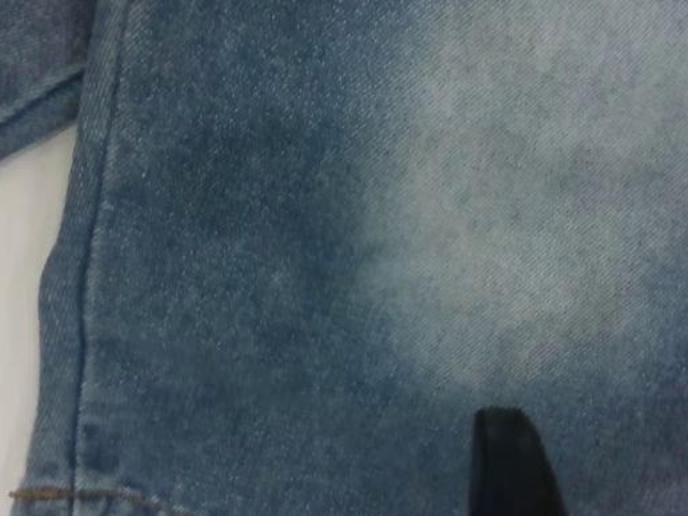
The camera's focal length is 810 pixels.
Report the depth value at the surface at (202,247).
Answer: 21.9 centimetres
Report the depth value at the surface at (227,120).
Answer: 21.3 centimetres
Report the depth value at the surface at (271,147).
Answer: 21.5 centimetres
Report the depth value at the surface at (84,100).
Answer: 21.2 centimetres
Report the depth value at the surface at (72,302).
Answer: 22.2 centimetres
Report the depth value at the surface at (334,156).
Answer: 21.7 centimetres
